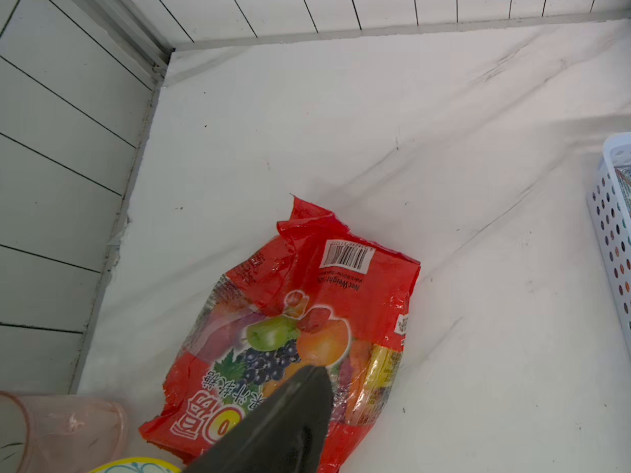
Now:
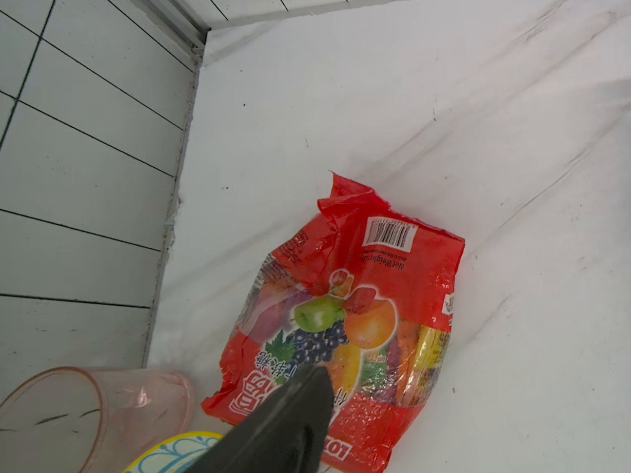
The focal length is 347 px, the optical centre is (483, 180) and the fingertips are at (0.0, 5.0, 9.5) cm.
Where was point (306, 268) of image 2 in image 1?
[261, 288]
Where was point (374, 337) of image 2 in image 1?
[326, 356]
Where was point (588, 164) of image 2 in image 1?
[538, 195]
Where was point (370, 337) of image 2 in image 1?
[322, 355]
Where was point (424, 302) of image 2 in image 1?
[378, 322]
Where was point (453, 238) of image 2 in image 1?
[409, 261]
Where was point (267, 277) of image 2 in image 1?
[220, 298]
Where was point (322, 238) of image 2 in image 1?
[280, 259]
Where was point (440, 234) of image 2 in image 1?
[396, 256]
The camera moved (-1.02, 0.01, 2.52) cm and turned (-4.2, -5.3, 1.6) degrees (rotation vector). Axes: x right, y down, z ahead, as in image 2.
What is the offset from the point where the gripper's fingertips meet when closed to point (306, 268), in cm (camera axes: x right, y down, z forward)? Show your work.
Match in image 1: (261, 288)
Lens distortion: small
Without the rotation = (261, 288) rotated by (4.2, 5.3, -1.6) degrees = (310, 261)
Shift in y = 261 - 268 = -7 px, too small to triangulate
Estimated depth ≈ 25.9 cm
Right of the camera ≈ -13.3 cm
Down from the camera ≈ 6.1 cm
From the fingertips = (right, down, depth) - fingertips = (-13.3, 6.1, 25.9) - (0.0, 5.0, 9.5) = (-13.3, 1.1, 16.4) cm
If I closed now, would that point be between the fingertips? no
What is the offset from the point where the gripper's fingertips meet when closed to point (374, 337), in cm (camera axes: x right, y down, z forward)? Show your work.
Match in image 1: (326, 356)
Lens distortion: small, but non-square pixels can throw off triangulation
Estimated depth ≈ 23.2 cm
Right of the camera ≈ -7.3 cm
Down from the camera ≈ 9.8 cm
From the fingertips = (right, down, depth) - fingertips = (-7.3, 9.8, 23.2) - (0.0, 5.0, 9.5) = (-7.3, 4.8, 13.7) cm
If I closed now, would that point be between the fingertips? no
